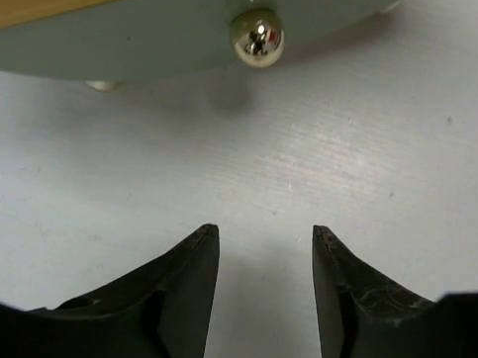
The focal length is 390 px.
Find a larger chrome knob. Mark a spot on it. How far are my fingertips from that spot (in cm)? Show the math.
Where the fingertips would meet: at (263, 234), depth ≈ 14.9 cm
Larger chrome knob: at (257, 34), depth ≈ 14.9 cm
Ahead = object depth - fingertip depth = 14.9 - 14.9 = 0.0 cm
Right of the fingertips ≈ -0.2 cm
Down from the fingertips ≈ -7.7 cm
Distance = √(ahead² + right² + down²) = √(0.0² + (-0.2)² + (-7.7)²) = 7.7 cm
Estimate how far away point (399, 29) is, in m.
0.219
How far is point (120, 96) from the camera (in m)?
0.212
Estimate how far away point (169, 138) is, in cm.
21.1
